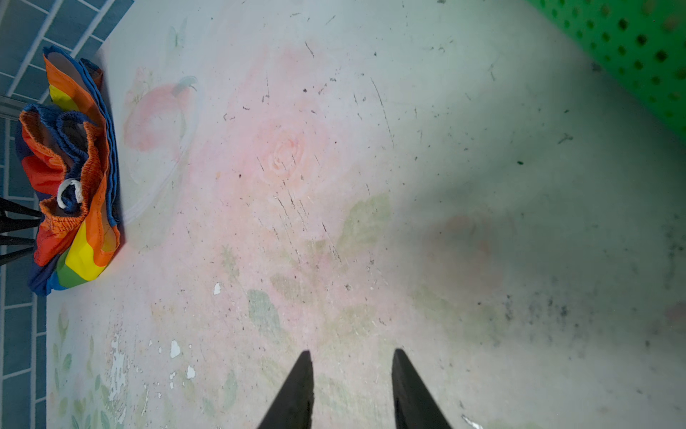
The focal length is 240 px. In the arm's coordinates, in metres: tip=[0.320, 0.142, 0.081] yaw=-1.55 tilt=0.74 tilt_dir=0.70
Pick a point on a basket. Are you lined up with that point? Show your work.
Basket: at (631, 48)
Spot straight below the gripper: (398, 312)
Offset right in the image ≈ 0.102 m
Offset up in the image ≈ 0.112 m
Image right, in the arm's axes = (cos(yaw), sin(yaw)) = (cos(-1.55), sin(-1.55)) = (0.021, -1.000)
Image up, in the arm's axes = (-sin(yaw), cos(yaw)) = (1.000, 0.021)
Move = offset right × image right + offset up × image up = 0.102 × (0.021, -1.000) + 0.112 × (1.000, 0.021) = (0.114, -0.100) m
New position = tip + move = (0.320, 0.142) + (0.114, -0.100) = (0.434, 0.042) m
Distance to move = √(0.114² + (-0.100)²) = 0.152 m
Lined up (within 0.02 m)? 0.152 ≥ 0.02, so no
